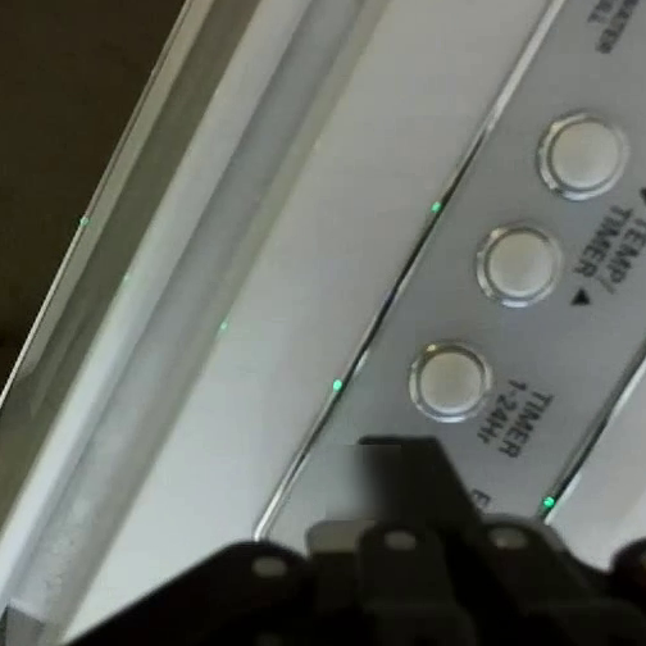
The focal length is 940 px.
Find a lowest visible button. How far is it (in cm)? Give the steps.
Pixel: (450, 382)
Edge pixels: (409, 382), (490, 382)
Size in pixels = 490 − 409 = 81 px
Real size ≈ 1.5 cm
Distance = focal length × real size ÷ size in pixels = 940 × 1.5 ÷ 81 = 17.4 cm
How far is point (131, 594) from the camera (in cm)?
20.4
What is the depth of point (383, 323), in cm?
18.4
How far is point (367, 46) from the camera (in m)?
0.177
